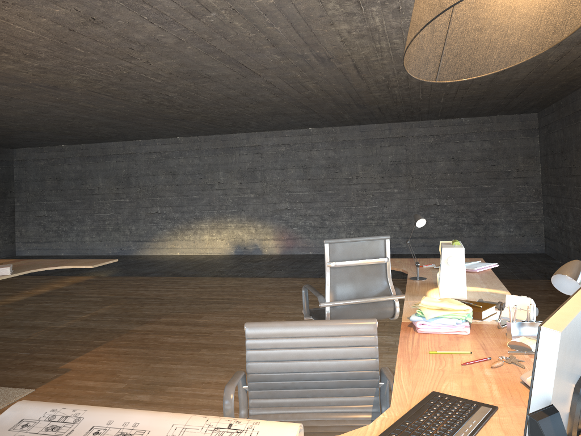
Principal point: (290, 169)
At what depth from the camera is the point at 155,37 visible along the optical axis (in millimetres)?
3786

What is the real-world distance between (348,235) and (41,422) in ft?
29.5

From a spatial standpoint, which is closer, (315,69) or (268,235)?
(315,69)

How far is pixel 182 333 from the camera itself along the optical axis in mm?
4727

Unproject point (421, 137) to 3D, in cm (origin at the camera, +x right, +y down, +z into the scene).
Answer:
(257, -63, 982)

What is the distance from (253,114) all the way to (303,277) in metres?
2.69

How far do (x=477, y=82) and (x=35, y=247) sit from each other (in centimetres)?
1068

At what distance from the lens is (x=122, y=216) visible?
37.6 feet

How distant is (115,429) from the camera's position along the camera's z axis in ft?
4.26

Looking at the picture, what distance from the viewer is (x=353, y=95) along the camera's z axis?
6.62m

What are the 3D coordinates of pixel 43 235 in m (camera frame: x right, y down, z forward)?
(-5.91, 1.59, 11.97)

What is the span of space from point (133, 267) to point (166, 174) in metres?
2.45

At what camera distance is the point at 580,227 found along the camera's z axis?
7.11 m

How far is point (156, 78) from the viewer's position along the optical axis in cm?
516

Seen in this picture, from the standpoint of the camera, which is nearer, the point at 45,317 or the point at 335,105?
the point at 45,317

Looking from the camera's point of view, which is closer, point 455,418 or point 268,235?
point 455,418

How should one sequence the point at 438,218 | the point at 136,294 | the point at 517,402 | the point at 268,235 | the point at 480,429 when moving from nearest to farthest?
the point at 480,429 → the point at 517,402 → the point at 136,294 → the point at 438,218 → the point at 268,235

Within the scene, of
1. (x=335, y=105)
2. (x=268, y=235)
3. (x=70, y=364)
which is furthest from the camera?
(x=268, y=235)

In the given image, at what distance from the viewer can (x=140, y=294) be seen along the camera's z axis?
260 inches

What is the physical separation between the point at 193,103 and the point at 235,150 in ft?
13.2

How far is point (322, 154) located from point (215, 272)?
131 inches

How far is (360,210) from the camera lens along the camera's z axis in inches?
397

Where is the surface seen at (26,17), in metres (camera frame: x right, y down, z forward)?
(-1.72, -0.99, 3.27)
